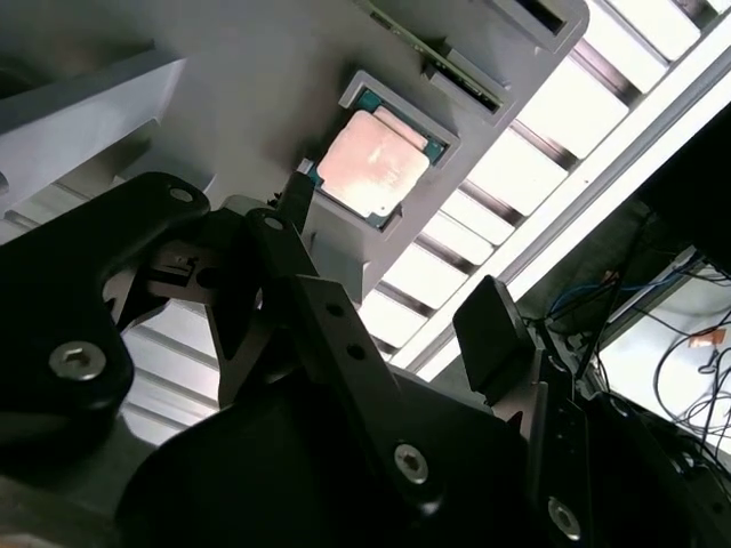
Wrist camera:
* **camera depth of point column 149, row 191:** 10 cm
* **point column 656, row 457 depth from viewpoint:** 9 cm
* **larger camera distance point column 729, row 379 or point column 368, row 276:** point column 729, row 379
